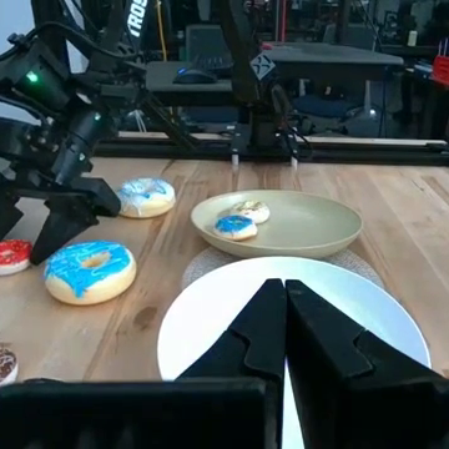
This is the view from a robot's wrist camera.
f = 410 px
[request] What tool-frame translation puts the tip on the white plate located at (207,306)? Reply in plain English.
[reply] The displacement from the fingertips to the white plate located at (207,306) in the end-effector frame is 0.045 m to the left, 0.123 m down and 0.195 m forward.
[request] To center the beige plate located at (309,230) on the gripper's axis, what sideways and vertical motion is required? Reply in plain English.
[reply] Aligning the claw with the beige plate located at (309,230) in the gripper's own frame takes 0.061 m to the right and 0.119 m down.
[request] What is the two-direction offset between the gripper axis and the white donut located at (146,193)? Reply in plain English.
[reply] To center the white donut located at (146,193) on the tool axis, the gripper moves 0.145 m to the left and 0.090 m down.
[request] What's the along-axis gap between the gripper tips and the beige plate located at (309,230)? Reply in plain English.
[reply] The along-axis distance from the fingertips to the beige plate located at (309,230) works out to 0.358 m.
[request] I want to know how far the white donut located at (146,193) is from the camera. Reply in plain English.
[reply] The range from the camera to the white donut located at (146,193) is 0.529 m.
